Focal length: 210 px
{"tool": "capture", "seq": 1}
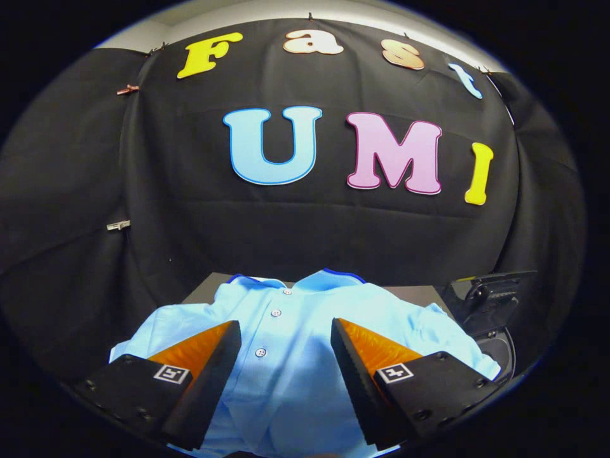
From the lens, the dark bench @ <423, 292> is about 30 cm away.
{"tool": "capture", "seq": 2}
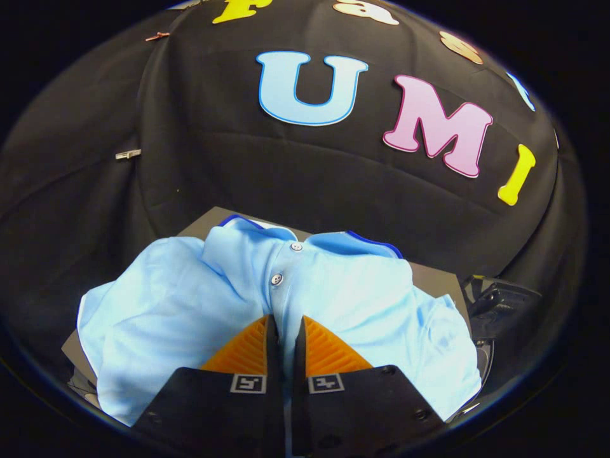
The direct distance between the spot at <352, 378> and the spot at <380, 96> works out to 70 cm.
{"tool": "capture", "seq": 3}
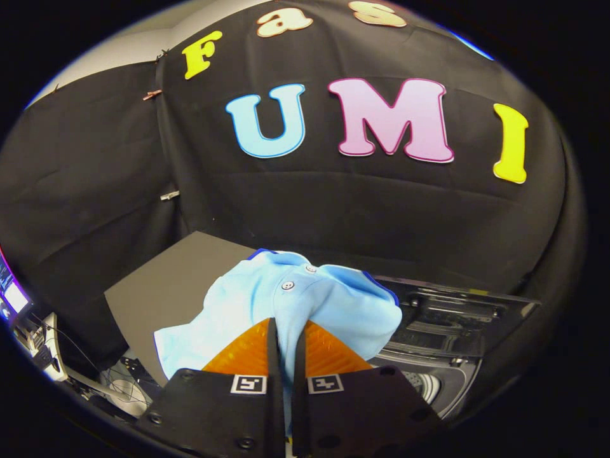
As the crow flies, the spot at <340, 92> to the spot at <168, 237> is 121 cm.
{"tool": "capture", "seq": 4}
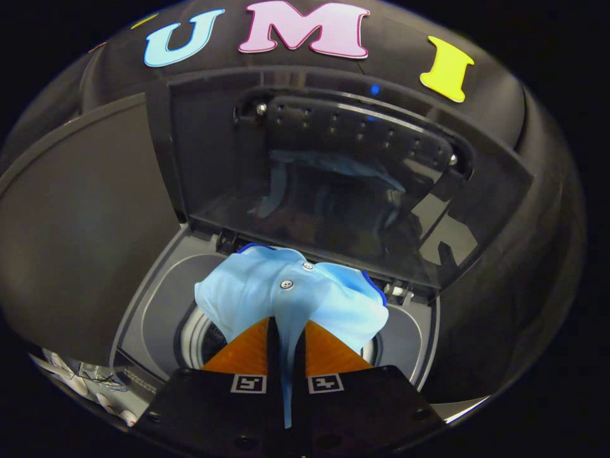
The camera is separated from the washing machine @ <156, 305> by 19 cm.
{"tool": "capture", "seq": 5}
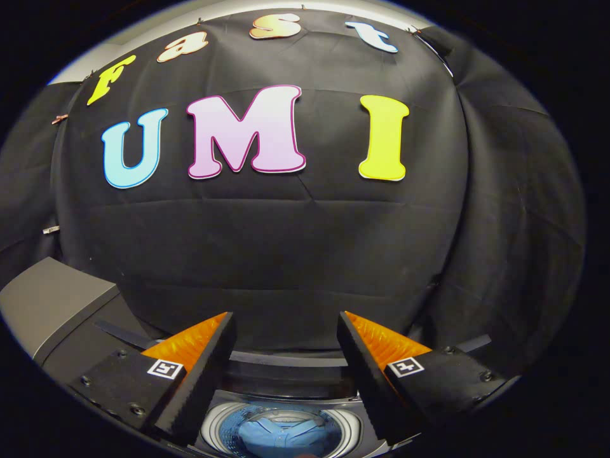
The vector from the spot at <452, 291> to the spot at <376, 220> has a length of 45 cm.
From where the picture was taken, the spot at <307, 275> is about 66 cm away.
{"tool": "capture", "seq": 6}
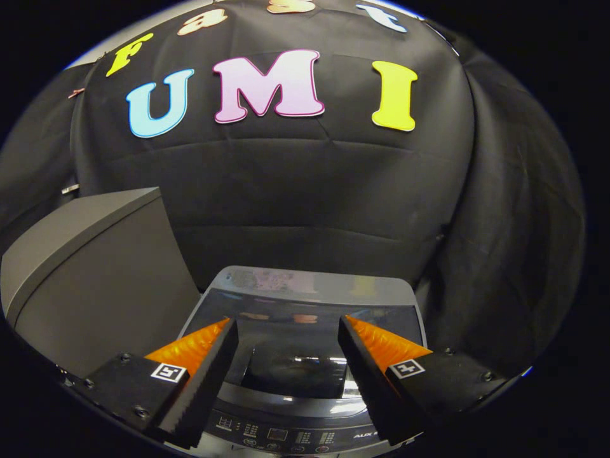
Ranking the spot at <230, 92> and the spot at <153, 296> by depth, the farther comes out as the spot at <230, 92>.
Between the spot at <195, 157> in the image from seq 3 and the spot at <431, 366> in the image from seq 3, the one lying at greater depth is the spot at <195, 157> in the image from seq 3.
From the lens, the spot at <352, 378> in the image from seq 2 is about 6 cm away.
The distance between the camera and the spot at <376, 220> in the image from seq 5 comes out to 62 cm.
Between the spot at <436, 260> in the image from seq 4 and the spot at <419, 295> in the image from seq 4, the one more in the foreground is the spot at <436, 260> in the image from seq 4.
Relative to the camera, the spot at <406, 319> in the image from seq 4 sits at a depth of 21 cm.
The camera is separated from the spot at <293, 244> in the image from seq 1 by 78 cm.
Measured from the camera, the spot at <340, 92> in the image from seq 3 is 53 cm away.
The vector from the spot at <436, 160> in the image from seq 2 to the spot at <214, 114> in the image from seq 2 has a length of 76 cm.
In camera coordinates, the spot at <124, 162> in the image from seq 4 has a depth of 16 cm.
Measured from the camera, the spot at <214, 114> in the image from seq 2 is 56 cm away.
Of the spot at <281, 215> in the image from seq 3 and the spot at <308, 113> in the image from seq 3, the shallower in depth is the spot at <308, 113> in the image from seq 3.
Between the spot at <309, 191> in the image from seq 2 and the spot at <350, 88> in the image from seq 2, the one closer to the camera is the spot at <350, 88> in the image from seq 2.
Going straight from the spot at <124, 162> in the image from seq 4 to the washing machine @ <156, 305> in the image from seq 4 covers 20 cm.
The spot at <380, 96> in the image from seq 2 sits 47 cm from the camera.
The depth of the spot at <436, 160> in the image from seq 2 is 56 cm.
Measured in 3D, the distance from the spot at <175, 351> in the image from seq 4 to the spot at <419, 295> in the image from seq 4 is 33 cm.
